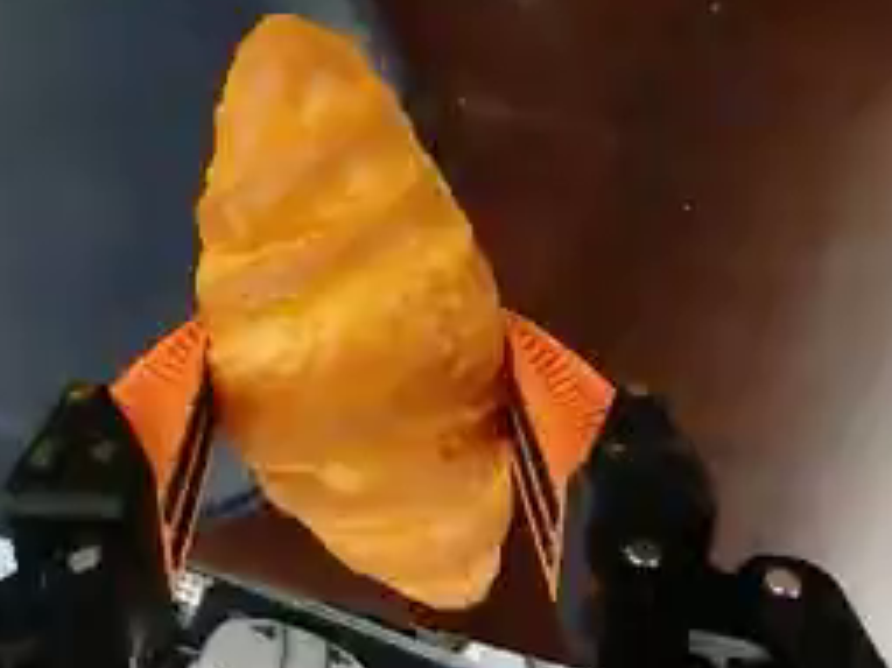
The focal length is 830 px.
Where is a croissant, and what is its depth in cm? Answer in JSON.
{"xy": [344, 288], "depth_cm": 15.9}
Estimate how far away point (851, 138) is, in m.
0.295
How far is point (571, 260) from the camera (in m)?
0.306
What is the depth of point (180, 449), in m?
0.153
